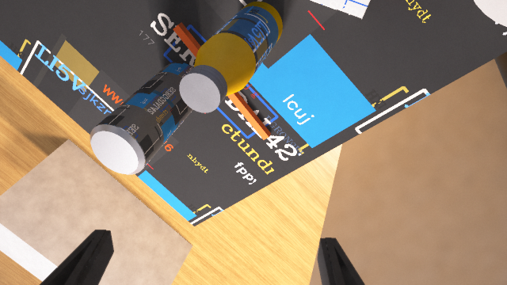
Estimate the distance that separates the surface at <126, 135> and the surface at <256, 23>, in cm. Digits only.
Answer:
14
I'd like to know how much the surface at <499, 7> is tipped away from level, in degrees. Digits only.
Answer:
0
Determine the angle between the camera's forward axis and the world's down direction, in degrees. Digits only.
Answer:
40
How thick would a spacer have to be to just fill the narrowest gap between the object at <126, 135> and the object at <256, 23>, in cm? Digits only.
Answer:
7
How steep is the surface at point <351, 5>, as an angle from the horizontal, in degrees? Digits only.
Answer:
0
